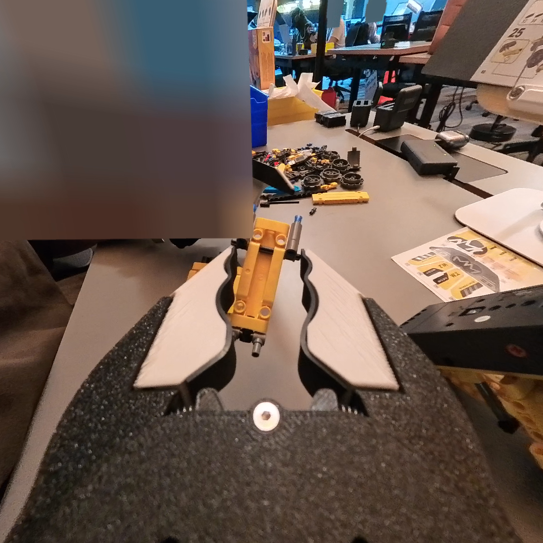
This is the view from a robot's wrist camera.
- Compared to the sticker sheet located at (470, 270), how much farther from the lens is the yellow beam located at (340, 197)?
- Around 11.5 centimetres
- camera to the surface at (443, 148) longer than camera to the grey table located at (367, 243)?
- Yes
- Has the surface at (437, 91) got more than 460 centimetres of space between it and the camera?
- No
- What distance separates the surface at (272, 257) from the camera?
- Around 14.6 centimetres
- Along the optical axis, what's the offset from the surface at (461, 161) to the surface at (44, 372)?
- Around -23.8 centimetres
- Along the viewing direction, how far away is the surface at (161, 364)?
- Around 6.7 centimetres
